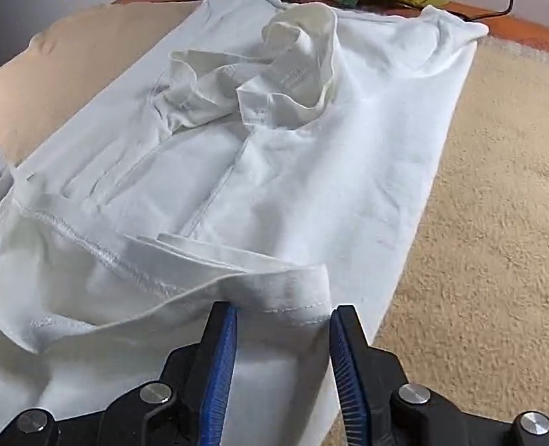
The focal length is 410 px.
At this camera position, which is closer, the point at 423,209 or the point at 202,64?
the point at 423,209

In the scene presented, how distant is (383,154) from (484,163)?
0.052 meters

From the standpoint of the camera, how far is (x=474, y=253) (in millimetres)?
148

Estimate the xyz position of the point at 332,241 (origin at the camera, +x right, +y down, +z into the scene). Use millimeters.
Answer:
(21, 7, 153)

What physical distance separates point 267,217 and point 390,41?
0.181 m

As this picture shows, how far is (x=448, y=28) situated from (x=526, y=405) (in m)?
0.269

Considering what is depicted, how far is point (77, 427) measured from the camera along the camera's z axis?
66 mm

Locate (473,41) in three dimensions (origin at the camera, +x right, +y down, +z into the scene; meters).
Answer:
(0.148, -0.135, 0.264)

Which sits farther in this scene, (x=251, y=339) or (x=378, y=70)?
(x=378, y=70)

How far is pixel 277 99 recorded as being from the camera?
0.703ft

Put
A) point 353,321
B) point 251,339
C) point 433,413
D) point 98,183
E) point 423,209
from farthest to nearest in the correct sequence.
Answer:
point 98,183
point 423,209
point 251,339
point 353,321
point 433,413

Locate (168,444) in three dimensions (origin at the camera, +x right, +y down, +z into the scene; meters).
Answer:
(-0.019, 0.040, 0.066)

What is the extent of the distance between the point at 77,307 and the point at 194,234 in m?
0.056

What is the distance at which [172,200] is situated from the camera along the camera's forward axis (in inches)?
7.24

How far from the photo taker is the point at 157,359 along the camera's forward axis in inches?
5.11

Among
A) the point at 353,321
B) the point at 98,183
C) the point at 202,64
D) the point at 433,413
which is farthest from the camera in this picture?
the point at 202,64

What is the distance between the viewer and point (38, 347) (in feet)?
0.441

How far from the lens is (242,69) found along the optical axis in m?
0.235

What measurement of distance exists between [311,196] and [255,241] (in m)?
0.030

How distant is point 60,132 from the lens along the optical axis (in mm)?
234

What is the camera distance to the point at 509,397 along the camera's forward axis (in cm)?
10.9

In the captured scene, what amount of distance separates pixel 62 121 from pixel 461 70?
0.889 feet

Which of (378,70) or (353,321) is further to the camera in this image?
(378,70)
